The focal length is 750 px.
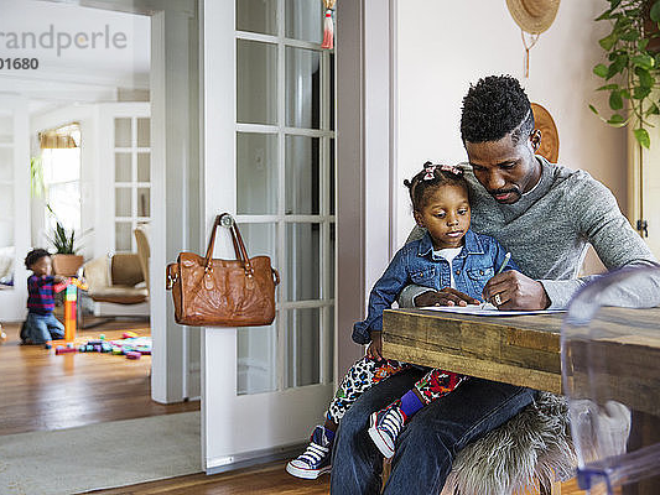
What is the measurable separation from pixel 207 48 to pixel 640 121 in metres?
1.97

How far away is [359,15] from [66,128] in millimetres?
6525

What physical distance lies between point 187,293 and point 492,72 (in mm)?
1539

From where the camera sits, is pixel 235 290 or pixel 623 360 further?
pixel 235 290

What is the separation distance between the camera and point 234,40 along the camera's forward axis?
9.18ft

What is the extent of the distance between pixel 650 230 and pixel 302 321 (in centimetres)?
162

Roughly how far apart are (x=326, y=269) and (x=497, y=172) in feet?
4.08

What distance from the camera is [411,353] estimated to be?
5.18 feet

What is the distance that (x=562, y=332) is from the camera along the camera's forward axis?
0.91m

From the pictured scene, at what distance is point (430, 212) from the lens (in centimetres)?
205

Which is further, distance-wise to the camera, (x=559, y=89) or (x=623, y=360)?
(x=559, y=89)

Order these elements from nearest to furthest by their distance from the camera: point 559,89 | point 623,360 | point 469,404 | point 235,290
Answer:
point 623,360 < point 469,404 < point 235,290 < point 559,89

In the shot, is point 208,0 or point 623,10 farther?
point 623,10

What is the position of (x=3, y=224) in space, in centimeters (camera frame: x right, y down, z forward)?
(-327, -23, 741)

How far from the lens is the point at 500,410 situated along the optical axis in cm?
171

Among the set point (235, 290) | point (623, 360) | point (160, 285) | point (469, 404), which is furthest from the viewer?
point (160, 285)

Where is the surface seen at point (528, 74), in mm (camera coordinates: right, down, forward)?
(848, -739, 3205)

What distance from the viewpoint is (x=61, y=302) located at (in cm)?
820

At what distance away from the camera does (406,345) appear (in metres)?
1.59

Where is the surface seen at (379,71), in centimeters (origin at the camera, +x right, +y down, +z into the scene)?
(18, -65, 276)

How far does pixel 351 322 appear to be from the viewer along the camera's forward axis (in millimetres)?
2834

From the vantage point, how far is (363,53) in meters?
2.74

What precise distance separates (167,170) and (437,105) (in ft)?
5.49
